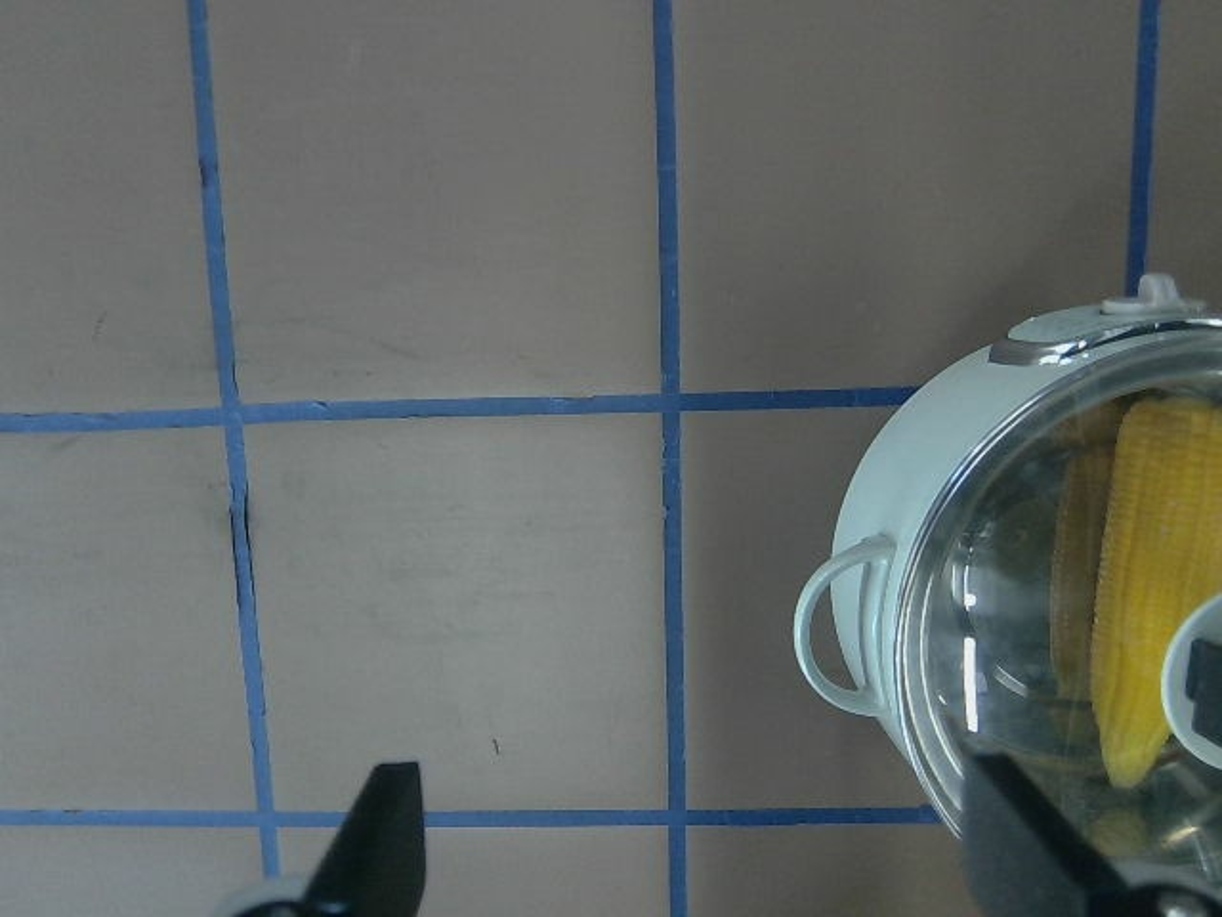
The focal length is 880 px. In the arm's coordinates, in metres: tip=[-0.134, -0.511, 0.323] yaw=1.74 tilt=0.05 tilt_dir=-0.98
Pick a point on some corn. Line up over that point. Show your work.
Corn: at (1159, 562)
Going straight down, the gripper lands at: (668, 491)
Offset right in the picture ≈ 0.212 m
Offset up in the picture ≈ -0.018 m
Picture right, in the arm's axes = (cos(yaw), sin(yaw)) = (cos(1.74), sin(1.74)) = (-0.168, 0.986)
Picture up, in the arm's axes = (-sin(yaw), cos(yaw)) = (-0.986, -0.168)
Move = offset right × picture right + offset up × picture up = 0.212 × (-0.168, 0.986) + (-0.018) × (-0.986, -0.168) = (-0.018, 0.212) m
Goal = tip + move = (-0.134, -0.511) + (-0.018, 0.212) = (-0.152, -0.299) m
Distance to move = √((-0.018)² + 0.212²) = 0.213 m
Lined up before the move (within 0.02 m)? 0.213 ≥ 0.02, so no
